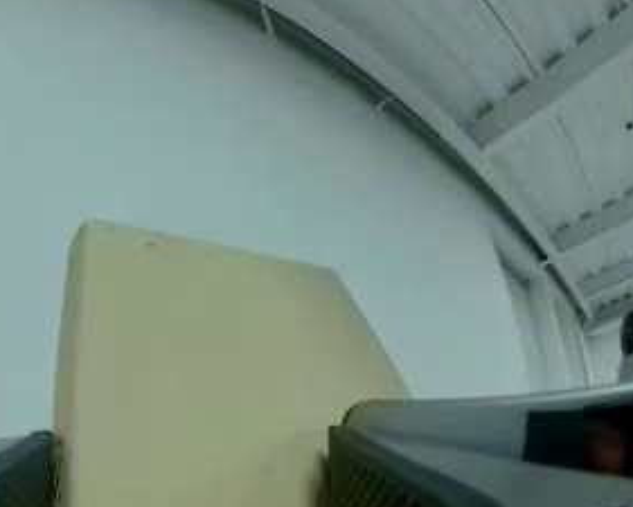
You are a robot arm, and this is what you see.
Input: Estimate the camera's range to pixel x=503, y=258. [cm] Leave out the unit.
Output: 280.0
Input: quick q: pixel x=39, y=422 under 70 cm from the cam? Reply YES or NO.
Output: YES
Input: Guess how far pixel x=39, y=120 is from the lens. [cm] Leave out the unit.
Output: 54.0
